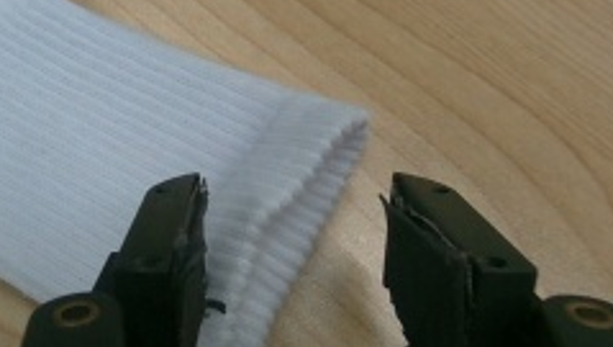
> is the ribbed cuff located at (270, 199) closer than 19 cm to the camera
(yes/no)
yes
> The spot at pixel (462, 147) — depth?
~15 cm
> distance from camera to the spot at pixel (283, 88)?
~14 cm
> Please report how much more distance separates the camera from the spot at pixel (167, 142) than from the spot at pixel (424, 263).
~5 cm
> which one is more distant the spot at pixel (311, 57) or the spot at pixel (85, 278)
the spot at pixel (311, 57)
